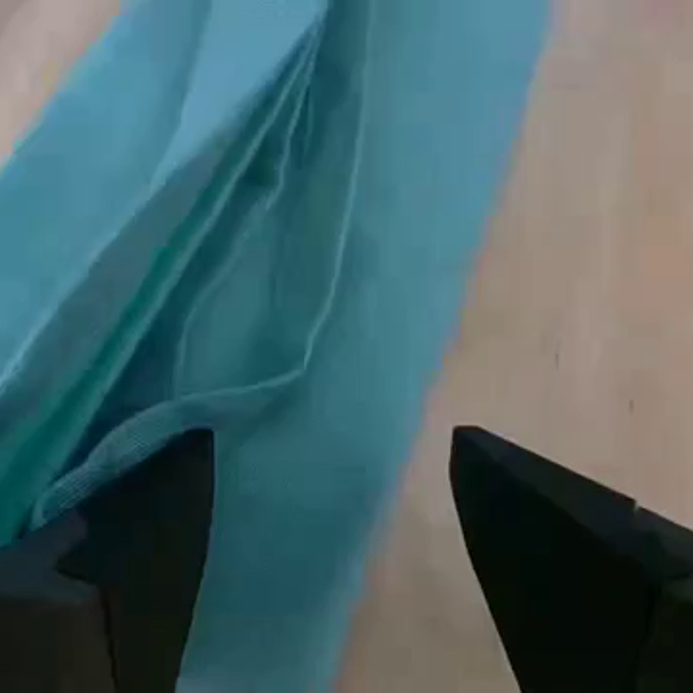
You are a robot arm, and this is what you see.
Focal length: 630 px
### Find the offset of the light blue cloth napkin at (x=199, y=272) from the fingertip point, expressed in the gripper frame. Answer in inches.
Left by 1.1 inches, up by 0.9 inches, forward by 1.8 inches

